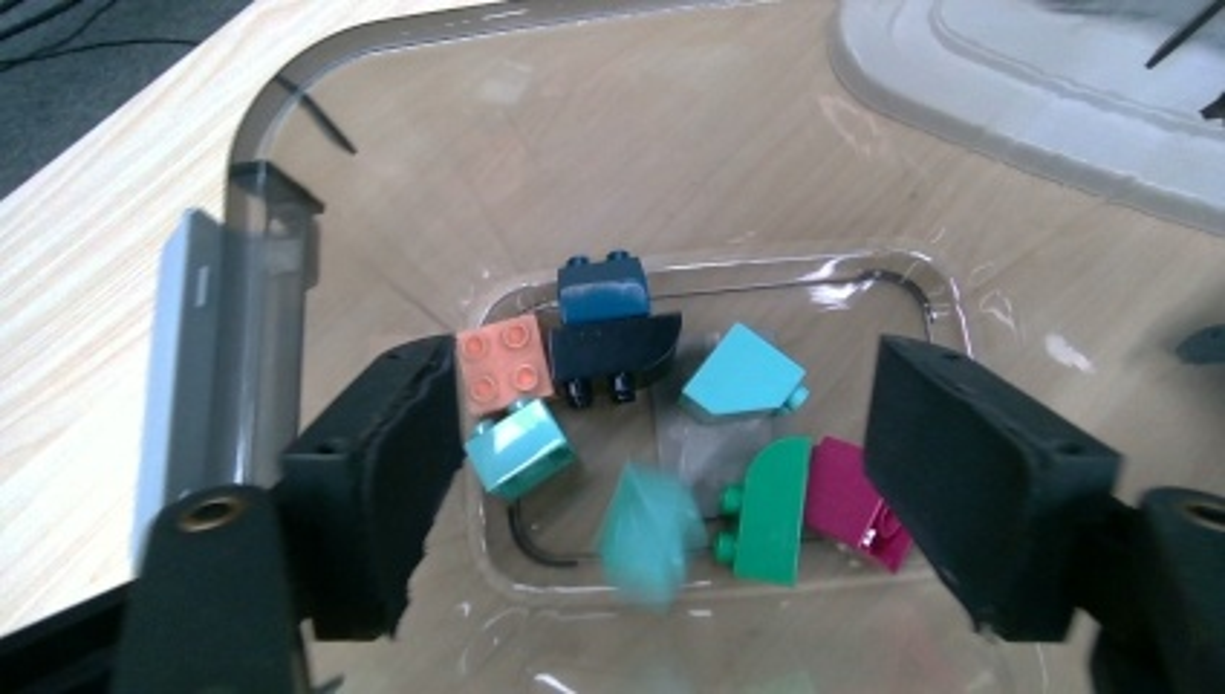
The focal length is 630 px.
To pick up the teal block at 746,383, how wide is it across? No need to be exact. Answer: 0.03 m
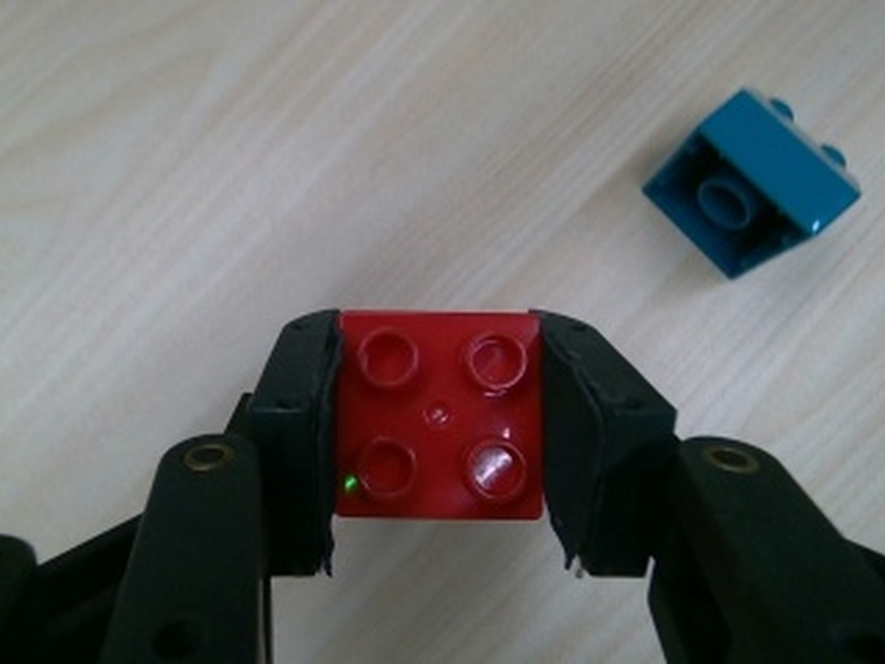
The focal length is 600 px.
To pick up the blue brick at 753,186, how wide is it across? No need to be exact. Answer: 0.03 m
